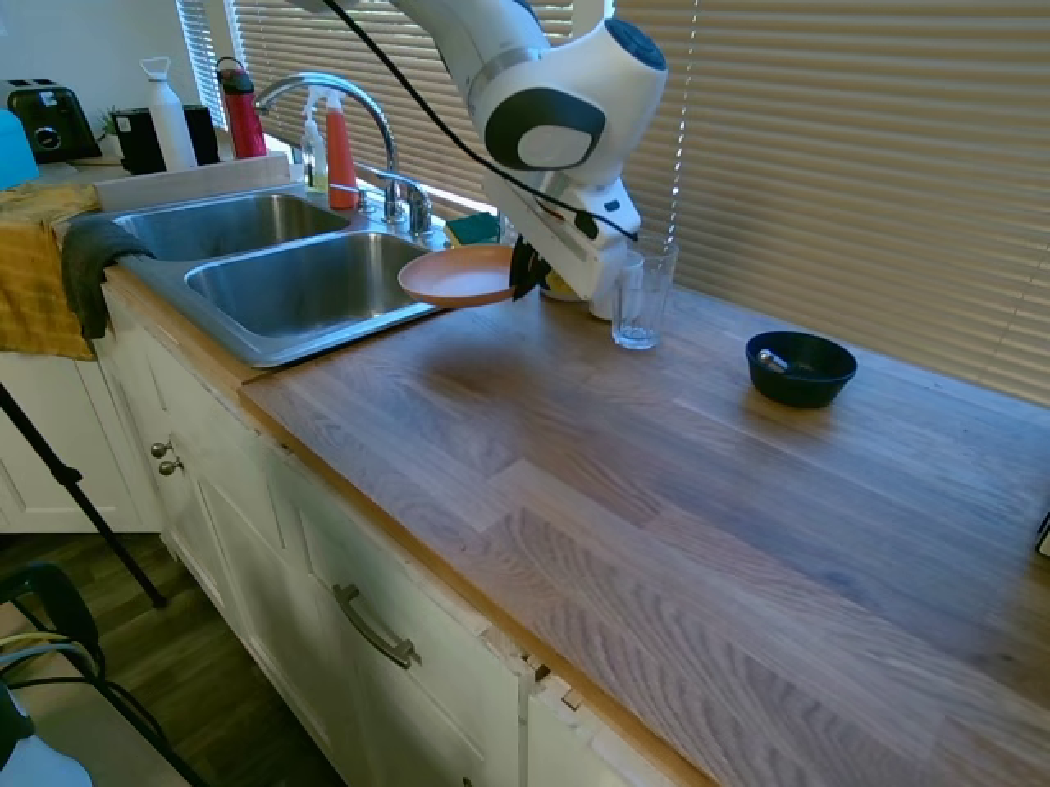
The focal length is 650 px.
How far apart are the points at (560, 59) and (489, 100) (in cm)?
6.7
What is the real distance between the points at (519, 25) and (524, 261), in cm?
26.9
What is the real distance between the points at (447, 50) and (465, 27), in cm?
2.7
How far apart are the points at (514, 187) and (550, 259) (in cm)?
9.1
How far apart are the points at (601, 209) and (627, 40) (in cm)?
15.6
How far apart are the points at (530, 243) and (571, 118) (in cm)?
22.2
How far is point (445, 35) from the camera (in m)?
0.58
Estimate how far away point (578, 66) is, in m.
0.54
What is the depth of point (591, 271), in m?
0.69
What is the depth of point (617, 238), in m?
0.66
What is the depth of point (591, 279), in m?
0.69
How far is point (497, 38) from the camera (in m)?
0.55
